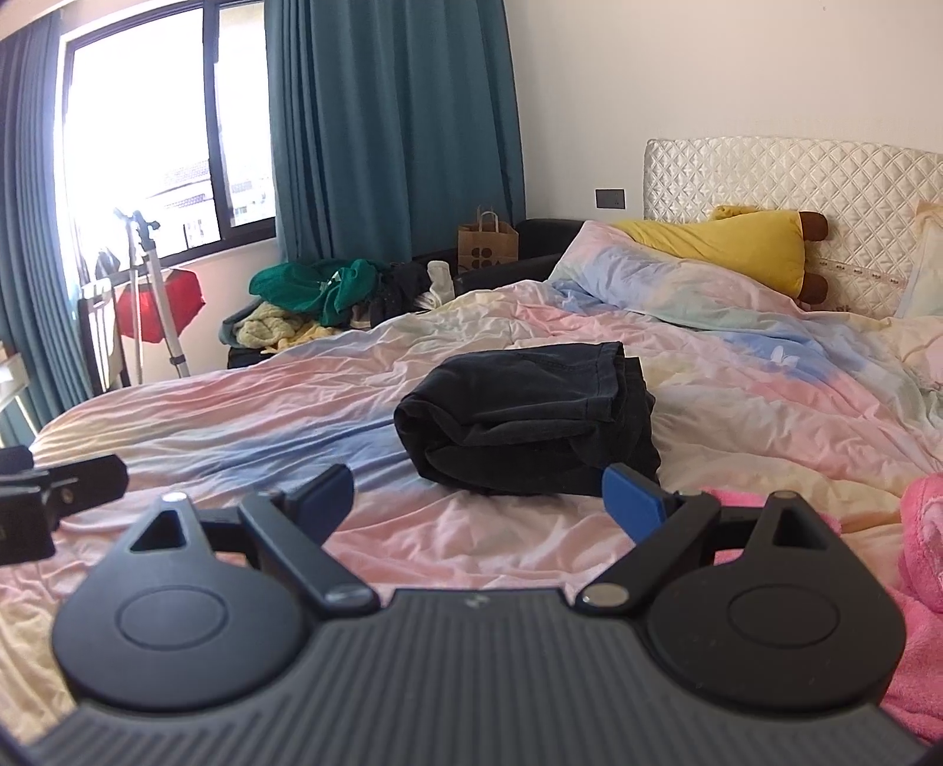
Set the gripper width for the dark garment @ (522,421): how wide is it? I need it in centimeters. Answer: I'd say 28 cm.
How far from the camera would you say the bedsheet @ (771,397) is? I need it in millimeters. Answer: Somewhere near 541 mm.
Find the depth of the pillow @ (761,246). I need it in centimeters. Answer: 93 cm from the camera.
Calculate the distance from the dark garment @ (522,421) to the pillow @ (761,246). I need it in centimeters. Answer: Close to 91 cm.
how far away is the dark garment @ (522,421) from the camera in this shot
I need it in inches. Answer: That's 18 in.
